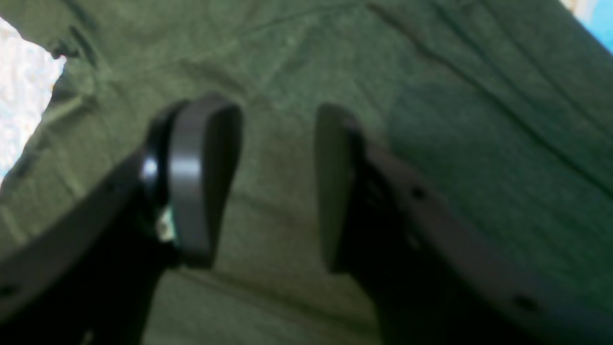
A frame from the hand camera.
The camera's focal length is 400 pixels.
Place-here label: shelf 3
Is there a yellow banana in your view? No, there is no banana in view.
I need to know which of the point at (193, 240) and the fabric at pixel (304, 35) is farther from the camera. fabric at pixel (304, 35)
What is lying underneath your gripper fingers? A wrinkled dark green cloth
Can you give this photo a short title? Gripper above rumpled green cloth
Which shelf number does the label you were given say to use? The label says to use shelf 3.
